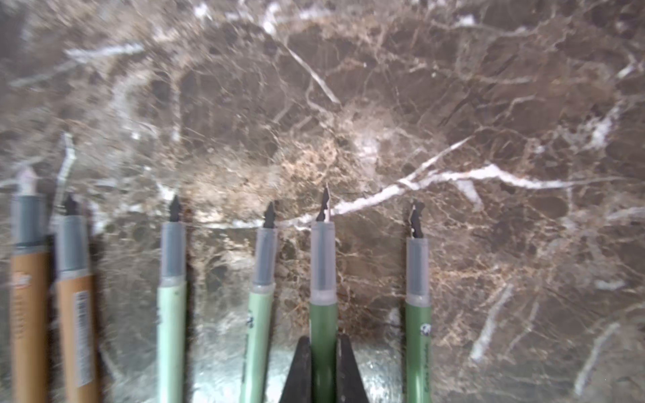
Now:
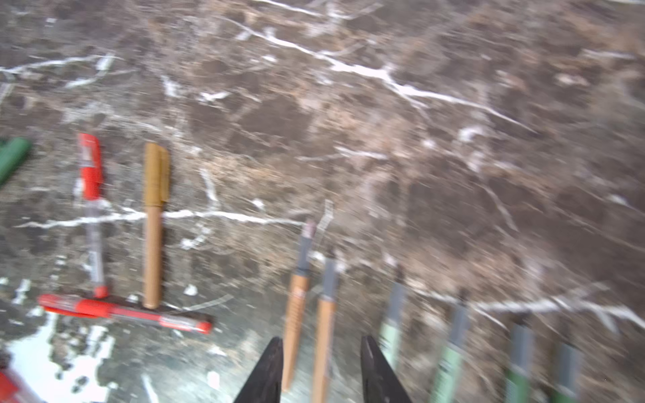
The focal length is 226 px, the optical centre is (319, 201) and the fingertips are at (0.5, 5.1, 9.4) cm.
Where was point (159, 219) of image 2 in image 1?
out of view
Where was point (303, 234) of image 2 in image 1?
[22, 194]
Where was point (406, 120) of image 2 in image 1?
out of view
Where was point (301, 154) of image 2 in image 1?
[15, 76]
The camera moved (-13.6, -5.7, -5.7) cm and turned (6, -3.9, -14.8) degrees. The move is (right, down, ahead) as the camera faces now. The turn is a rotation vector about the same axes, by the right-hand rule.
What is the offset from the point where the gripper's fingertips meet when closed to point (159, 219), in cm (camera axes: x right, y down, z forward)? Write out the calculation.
Match in image 1: out of view, so can't triangulate
Depth by eye ≈ 20.4 cm
Right of the camera = (x - centre x) * depth / focal length = (159 - 319) * 20.4 / 226 = -14.4 cm
Down from the camera = (y - centre y) * depth / focal length = (219 - 201) * 20.4 / 226 = 1.6 cm
From the fingertips = (right, down, depth) - fingertips = (-14.4, 1.6, 20.4) - (0.5, 5.1, 9.4) = (-14.9, -3.5, 11.0) cm
Between the fingers? no
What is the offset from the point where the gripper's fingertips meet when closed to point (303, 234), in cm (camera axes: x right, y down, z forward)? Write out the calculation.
Match in image 1: (22, 194)
Lens distortion: small
Corrected for the turn = (22, 194) rotated by (-6, 3.9, 14.8) degrees = (71, 150)
Disparity in x = 71 - 303 = -232 px
Pixels from centre = 71 - 319 = -248 px
Depth = (focal length * move right - pixels from centre * move ahead) / disparity = (226 * (-13.6) - (-248) * (-5.7)) / (-232) = (-3073.6 - 1413.6) / (-232) = -4487.2 / (-232) = 19.3 cm
Right of the camera ≈ -1.4 cm
Down from the camera ≈ 2.6 cm
From the fingertips = (right, down, depth) - fingertips = (-1.4, 2.6, 19.3) - (0.5, 5.1, 9.4) = (-1.9, -2.5, 9.9) cm
Between the fingers? no
